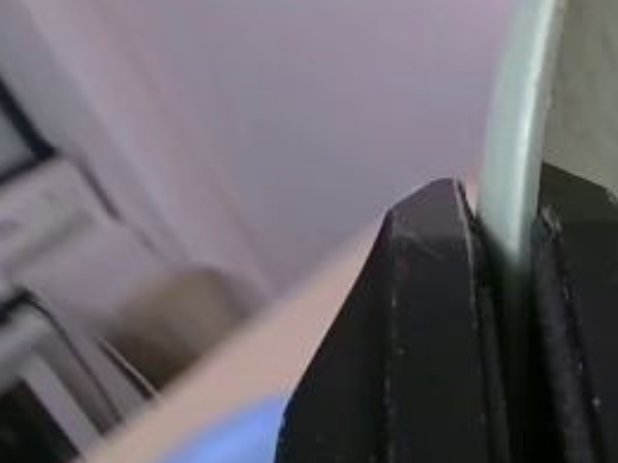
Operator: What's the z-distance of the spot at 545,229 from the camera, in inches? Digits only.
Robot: 3.0
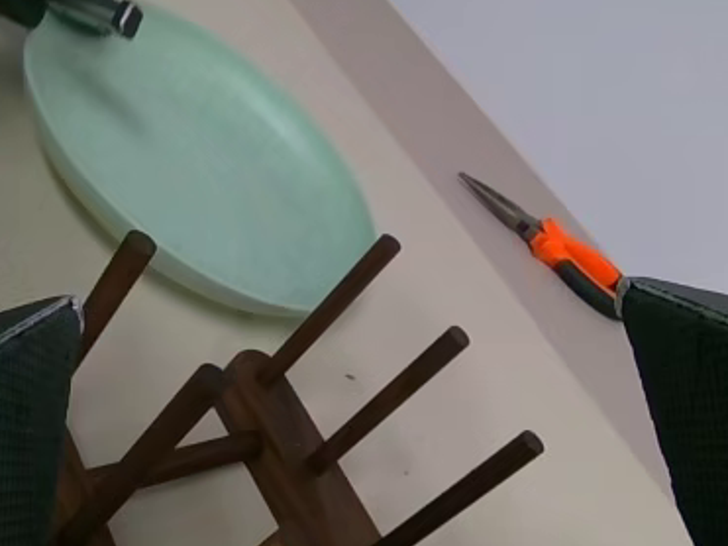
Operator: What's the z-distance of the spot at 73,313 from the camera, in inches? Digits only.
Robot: 3.8
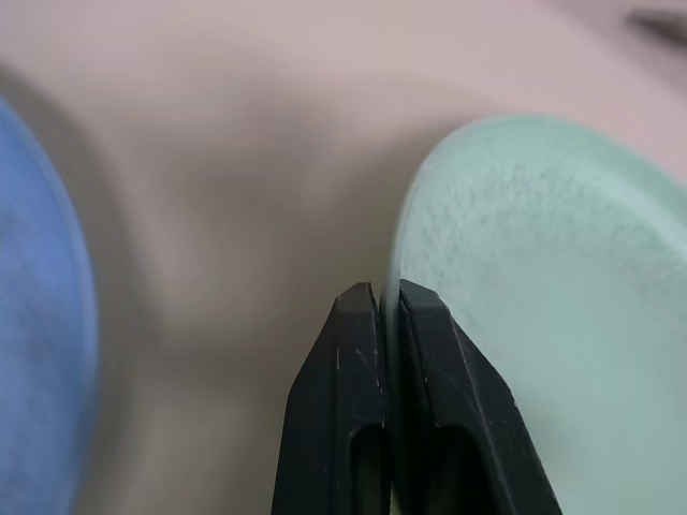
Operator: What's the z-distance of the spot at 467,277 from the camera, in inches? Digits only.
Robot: 5.2
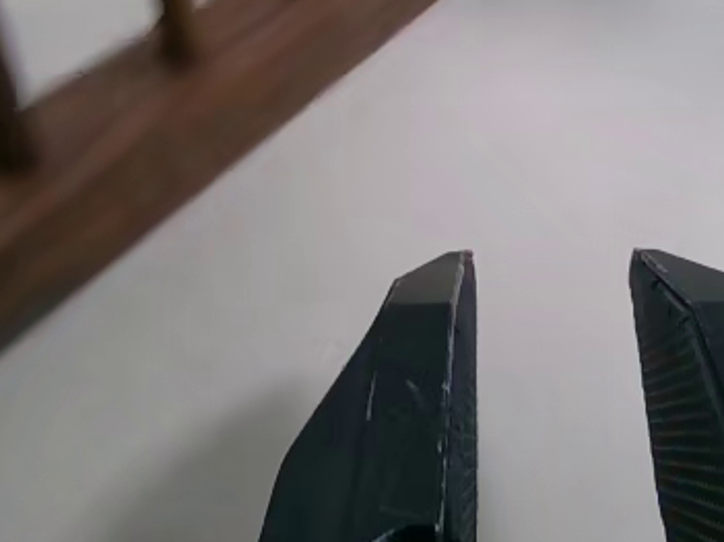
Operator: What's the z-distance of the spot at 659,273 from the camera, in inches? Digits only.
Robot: 3.3
